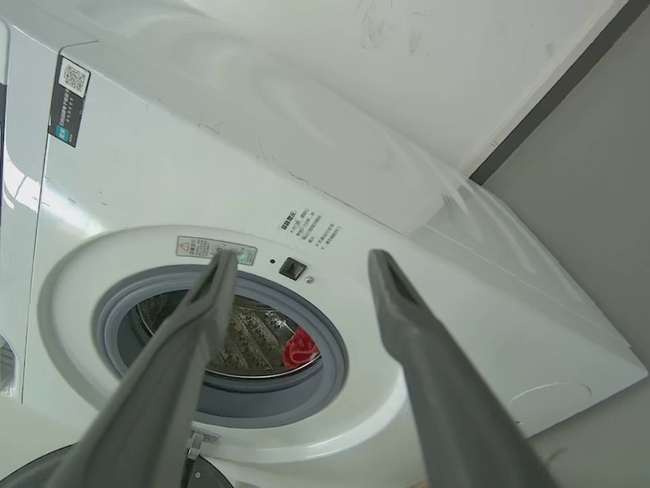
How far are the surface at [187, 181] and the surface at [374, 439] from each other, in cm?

~47.0 centimetres.

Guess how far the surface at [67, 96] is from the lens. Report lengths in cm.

~23.1 centimetres.

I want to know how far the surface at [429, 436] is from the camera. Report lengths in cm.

~6.8 centimetres.

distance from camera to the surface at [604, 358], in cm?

~40.6 centimetres.

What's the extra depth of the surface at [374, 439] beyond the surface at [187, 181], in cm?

~24.5 centimetres.

